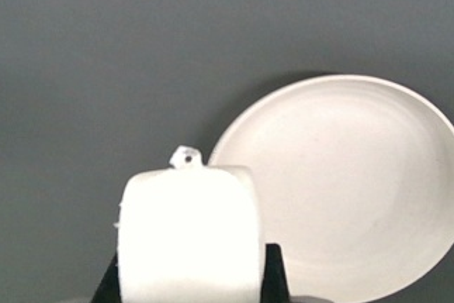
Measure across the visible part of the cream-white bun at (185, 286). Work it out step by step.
True size ≈ 3.7 cm
Edges: (118, 286), (259, 286)
Size in the image = 259 − 118 = 141 px
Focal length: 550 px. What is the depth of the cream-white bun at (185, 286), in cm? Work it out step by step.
Distance from the camera = focal length × true size / size in the image = 550 × 3.7 / 141 = 14.4 cm
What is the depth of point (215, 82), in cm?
40.1
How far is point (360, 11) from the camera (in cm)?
38.0
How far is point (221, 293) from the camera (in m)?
0.137
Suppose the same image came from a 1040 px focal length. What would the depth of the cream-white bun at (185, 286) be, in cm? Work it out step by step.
Distance from the camera = focal length × true size / size in the image = 1040 × 3.7 / 141 = 27.3 cm
